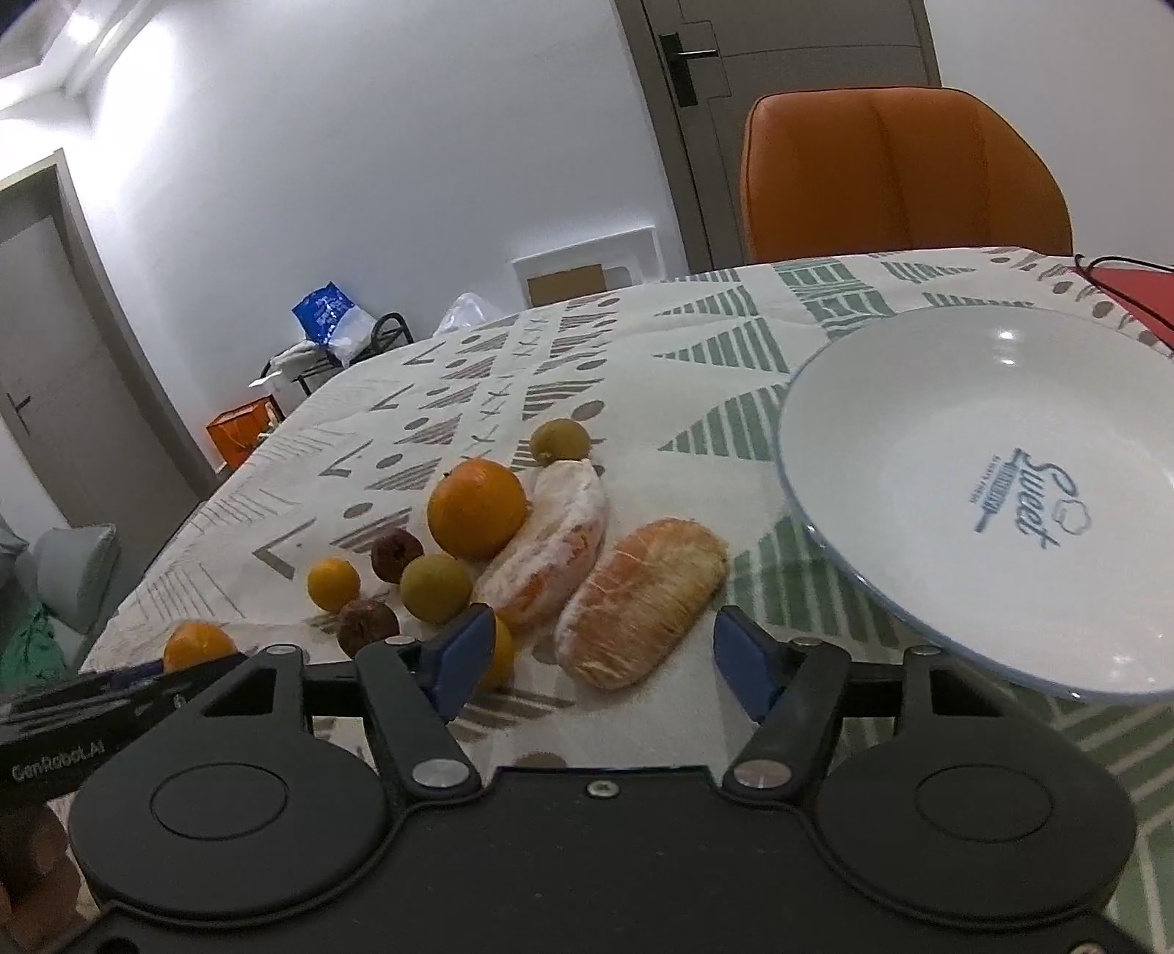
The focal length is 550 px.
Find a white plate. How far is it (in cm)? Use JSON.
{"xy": [980, 461], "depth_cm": 18.0}
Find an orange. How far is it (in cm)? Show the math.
Pixel: (478, 501)
Edge pixels: (441, 480), (511, 538)
Apparent size = sqrt((511 - 441)^2 + (538 - 480)^2) = 91 px
Physical size: about 3.7 cm
Distance = focal length * physical size / apparent size = 550 * 3.7 / 91 = 22.4 cm
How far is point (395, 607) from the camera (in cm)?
21.7
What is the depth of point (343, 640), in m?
0.186
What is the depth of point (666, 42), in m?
1.152
